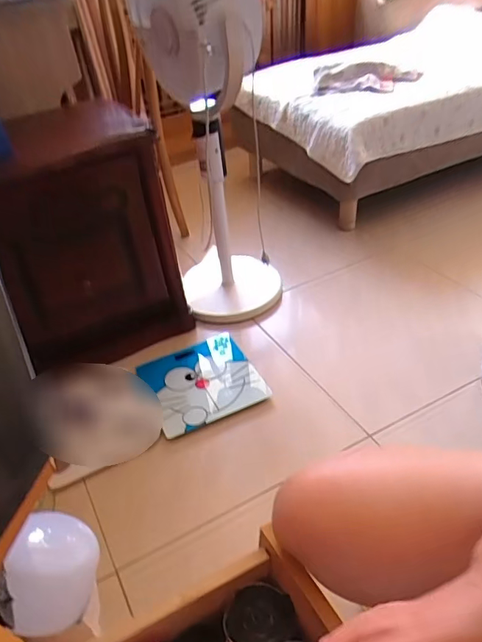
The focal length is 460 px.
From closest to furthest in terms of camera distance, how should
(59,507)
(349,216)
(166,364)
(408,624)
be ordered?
(408,624) → (59,507) → (166,364) → (349,216)

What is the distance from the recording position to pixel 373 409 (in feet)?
5.029

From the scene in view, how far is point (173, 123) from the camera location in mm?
2258

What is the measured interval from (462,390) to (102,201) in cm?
95.1

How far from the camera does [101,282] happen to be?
1.192 meters

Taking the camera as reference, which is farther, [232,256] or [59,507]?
[232,256]

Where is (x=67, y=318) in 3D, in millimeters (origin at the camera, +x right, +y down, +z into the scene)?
(-447, 0, 1186)

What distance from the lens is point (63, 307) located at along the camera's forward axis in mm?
1172

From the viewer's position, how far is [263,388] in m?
1.116

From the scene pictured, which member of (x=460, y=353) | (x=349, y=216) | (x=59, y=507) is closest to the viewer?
(x=59, y=507)

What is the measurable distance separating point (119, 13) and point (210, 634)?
214.2cm

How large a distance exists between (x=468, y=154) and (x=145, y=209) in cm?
127.1

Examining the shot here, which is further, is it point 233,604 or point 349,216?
point 349,216

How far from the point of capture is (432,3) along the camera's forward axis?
235.0cm

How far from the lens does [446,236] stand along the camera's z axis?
66.00 inches

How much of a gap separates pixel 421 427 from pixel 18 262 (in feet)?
3.269

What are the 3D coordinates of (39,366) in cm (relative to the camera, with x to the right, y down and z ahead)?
(-52.7, 12.6, 118.2)

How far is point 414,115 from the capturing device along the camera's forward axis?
1.580 metres

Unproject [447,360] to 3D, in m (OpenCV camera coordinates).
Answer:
(0.689, 0.142, 1.527)

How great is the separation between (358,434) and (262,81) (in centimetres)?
143.2

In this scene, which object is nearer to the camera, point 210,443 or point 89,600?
point 89,600

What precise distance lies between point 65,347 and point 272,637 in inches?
36.49

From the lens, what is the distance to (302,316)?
5.009 ft
